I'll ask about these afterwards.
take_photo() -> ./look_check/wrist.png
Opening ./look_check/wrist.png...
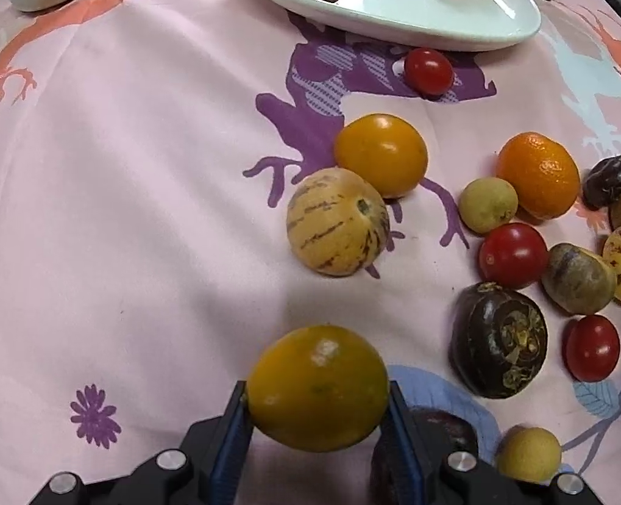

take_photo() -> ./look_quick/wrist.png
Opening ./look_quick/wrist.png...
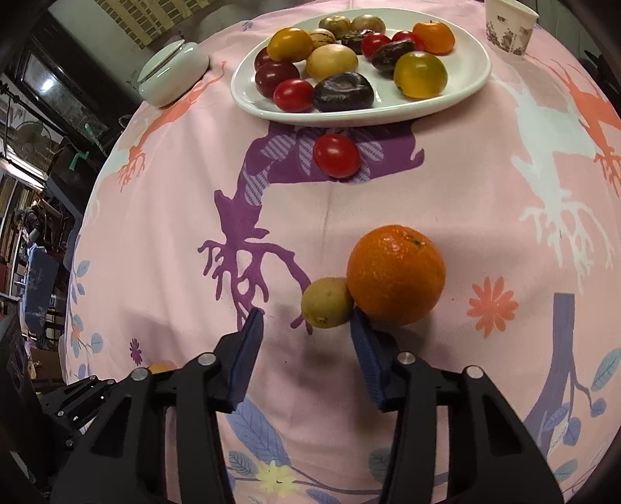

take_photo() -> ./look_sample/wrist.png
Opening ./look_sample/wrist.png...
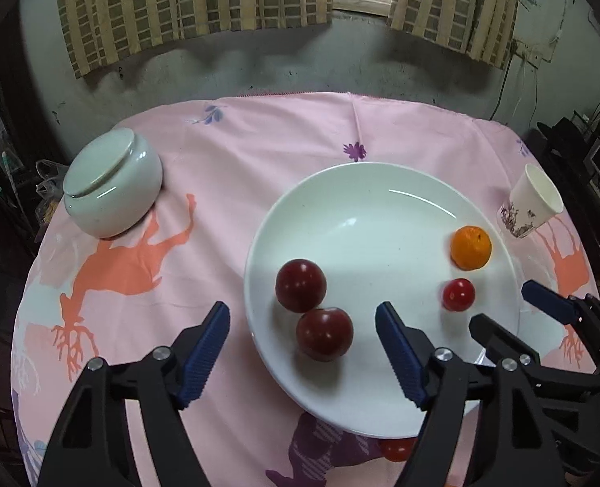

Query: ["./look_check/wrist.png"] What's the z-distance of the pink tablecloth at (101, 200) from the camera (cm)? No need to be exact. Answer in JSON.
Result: {"answer_cm": 17}
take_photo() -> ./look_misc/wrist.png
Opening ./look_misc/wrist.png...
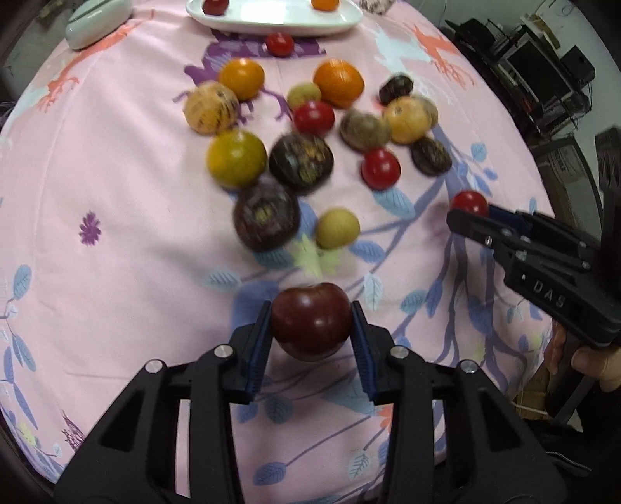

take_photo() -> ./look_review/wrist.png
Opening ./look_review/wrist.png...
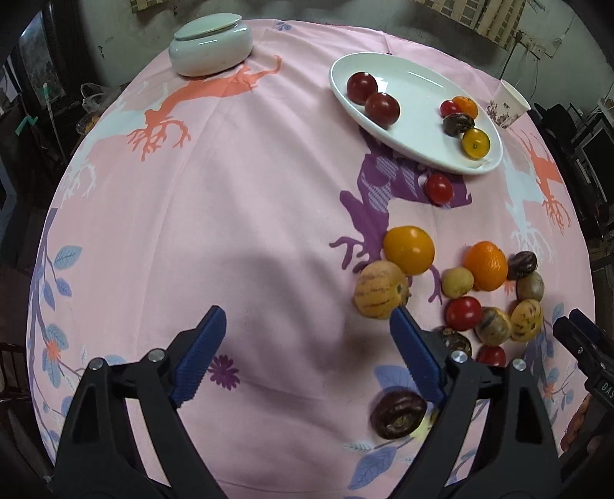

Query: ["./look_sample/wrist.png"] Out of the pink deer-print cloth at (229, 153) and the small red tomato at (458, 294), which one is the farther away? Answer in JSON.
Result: {"answer": "pink deer-print cloth"}
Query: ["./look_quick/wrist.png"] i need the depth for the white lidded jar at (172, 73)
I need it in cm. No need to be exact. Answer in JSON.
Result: {"answer_cm": 25}
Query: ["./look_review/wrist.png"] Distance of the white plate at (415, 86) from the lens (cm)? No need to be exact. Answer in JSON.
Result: {"answer_cm": 28}
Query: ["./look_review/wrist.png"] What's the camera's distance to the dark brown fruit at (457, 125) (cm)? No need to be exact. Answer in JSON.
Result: {"answer_cm": 22}
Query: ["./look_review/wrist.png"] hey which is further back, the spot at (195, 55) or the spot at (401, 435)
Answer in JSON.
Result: {"answer": "spot at (195, 55)"}
